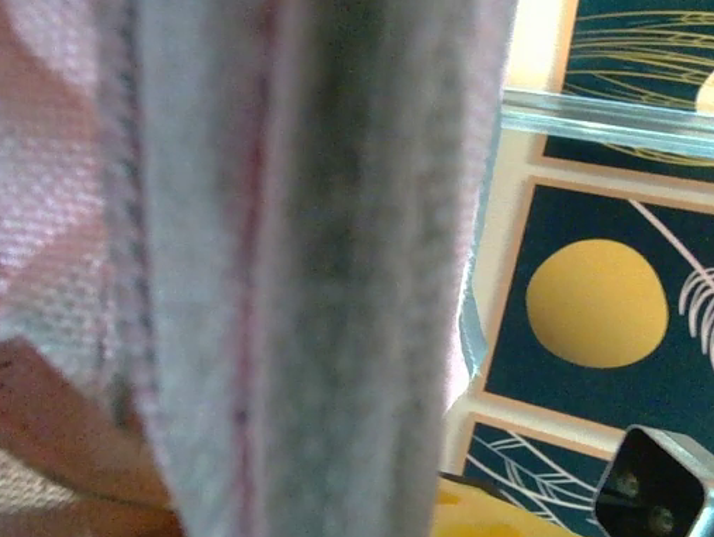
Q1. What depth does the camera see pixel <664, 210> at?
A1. approximately 0.762 meters

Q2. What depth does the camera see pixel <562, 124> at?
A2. approximately 0.805 meters

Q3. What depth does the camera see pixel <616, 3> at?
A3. approximately 0.606 meters

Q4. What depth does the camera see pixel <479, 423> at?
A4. approximately 0.749 meters

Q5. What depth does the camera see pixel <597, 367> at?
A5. approximately 0.734 meters

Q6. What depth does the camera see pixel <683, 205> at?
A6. approximately 0.758 meters

